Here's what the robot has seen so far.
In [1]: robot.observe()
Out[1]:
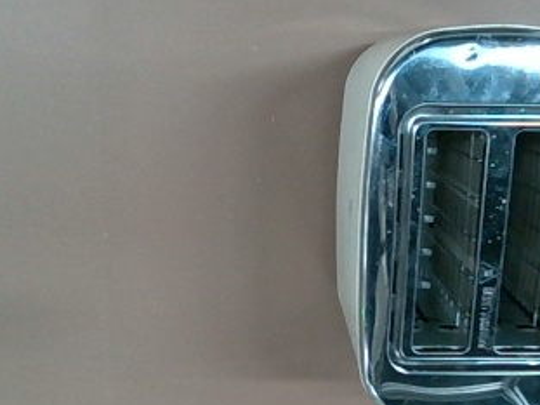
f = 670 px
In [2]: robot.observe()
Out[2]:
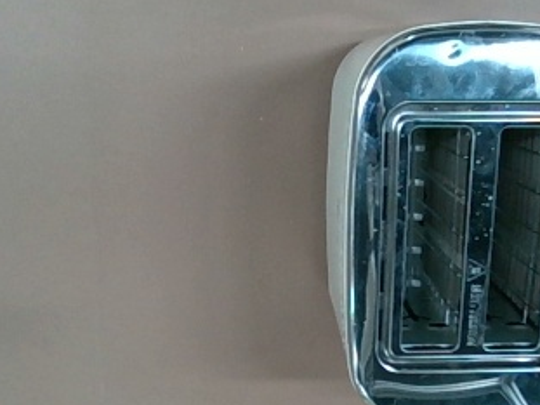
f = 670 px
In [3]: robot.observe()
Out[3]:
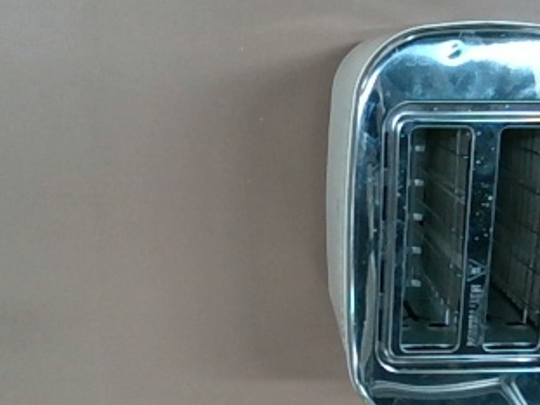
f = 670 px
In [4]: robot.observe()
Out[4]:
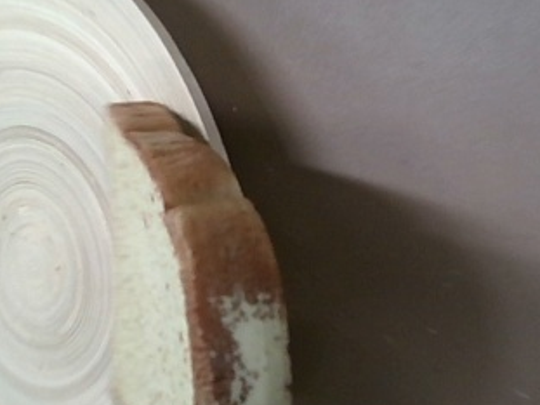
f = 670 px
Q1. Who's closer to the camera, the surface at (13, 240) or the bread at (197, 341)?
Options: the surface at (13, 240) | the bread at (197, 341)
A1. the bread at (197, 341)

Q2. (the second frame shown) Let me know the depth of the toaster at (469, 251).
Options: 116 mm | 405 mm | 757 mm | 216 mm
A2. 405 mm

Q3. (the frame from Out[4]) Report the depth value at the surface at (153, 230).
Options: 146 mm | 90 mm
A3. 146 mm

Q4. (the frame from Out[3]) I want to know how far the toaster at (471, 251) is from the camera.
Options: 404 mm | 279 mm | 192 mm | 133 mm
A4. 404 mm

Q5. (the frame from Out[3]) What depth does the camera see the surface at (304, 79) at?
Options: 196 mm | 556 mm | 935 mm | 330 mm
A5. 556 mm

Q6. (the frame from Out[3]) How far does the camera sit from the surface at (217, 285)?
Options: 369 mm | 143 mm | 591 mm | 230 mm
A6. 591 mm

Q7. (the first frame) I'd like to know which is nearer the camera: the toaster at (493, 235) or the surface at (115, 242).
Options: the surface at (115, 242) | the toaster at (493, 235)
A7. the toaster at (493, 235)

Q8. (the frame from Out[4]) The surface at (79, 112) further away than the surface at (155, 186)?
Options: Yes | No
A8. Yes

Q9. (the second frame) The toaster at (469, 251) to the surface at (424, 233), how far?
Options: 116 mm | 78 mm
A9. 78 mm

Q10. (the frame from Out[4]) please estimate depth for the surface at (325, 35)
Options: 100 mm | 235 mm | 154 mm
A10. 235 mm

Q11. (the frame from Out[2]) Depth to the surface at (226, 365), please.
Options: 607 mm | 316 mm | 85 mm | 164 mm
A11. 607 mm

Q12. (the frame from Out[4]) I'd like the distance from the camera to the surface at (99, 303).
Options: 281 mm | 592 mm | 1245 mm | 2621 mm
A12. 281 mm

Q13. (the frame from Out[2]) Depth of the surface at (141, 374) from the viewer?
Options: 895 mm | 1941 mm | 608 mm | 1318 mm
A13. 608 mm

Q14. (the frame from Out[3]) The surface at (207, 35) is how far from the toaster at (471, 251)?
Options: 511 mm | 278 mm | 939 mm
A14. 278 mm

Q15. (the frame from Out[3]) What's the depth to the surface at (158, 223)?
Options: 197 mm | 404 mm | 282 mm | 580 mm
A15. 580 mm

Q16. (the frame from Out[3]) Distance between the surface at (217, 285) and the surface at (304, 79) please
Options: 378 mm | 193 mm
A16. 193 mm

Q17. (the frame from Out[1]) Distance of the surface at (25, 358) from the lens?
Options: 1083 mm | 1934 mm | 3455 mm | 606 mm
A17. 606 mm

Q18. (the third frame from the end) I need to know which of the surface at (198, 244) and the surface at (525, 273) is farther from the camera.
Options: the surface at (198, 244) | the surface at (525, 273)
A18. the surface at (198, 244)

